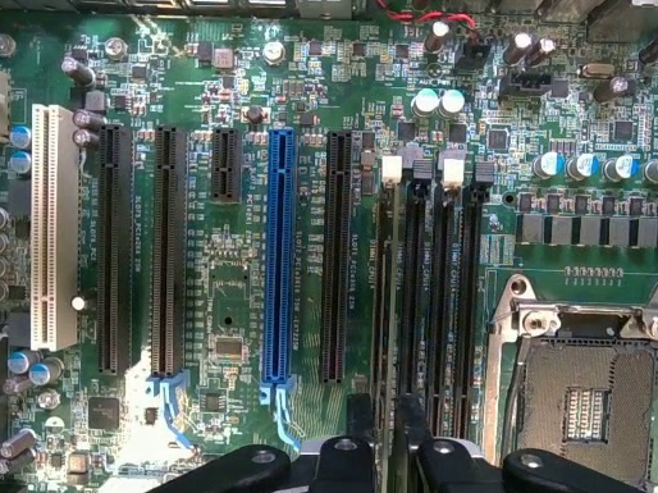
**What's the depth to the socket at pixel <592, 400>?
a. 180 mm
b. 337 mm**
a

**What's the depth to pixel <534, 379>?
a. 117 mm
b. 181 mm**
b

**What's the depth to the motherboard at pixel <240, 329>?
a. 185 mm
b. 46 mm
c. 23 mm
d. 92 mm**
a

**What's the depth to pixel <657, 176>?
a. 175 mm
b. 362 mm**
a

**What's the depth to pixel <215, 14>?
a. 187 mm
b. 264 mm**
a

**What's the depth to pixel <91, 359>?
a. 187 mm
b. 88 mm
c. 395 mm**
a

